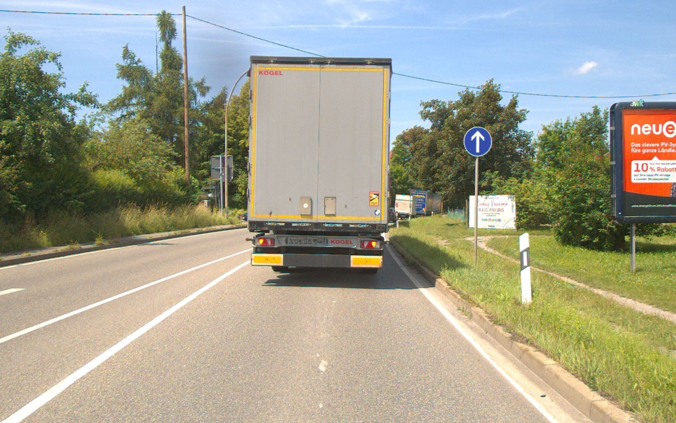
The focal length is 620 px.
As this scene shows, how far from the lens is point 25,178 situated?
18.9m

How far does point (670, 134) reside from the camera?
15429mm

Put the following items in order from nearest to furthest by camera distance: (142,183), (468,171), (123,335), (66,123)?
(123,335) → (66,123) → (142,183) → (468,171)

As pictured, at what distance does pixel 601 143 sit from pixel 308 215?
13.5 metres

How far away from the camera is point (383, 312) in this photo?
895 cm

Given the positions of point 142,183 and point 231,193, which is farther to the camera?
point 231,193

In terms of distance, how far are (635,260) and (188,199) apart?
82.6 feet

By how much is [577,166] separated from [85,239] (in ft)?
55.3

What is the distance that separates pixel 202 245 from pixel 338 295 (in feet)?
38.9

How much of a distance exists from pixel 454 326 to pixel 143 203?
2317 centimetres

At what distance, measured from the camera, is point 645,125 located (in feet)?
50.5

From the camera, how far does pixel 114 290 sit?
1045cm

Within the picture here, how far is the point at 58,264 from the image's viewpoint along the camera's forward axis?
14.5 metres

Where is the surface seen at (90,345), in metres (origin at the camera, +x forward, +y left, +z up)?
(6.63, 2.62, -1.35)

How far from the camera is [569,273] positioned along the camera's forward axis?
16.0 metres

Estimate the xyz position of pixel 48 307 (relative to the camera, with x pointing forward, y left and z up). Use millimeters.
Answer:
(8771, 4049, -1283)

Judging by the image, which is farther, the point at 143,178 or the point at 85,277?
the point at 143,178

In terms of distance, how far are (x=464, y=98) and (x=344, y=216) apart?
102ft

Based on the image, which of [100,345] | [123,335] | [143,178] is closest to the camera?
[100,345]

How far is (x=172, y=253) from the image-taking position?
59.5 ft

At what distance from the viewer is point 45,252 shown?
16.5 m

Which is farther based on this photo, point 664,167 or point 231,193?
point 231,193

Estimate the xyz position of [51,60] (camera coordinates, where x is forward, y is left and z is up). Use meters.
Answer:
(19.23, 8.85, 4.44)
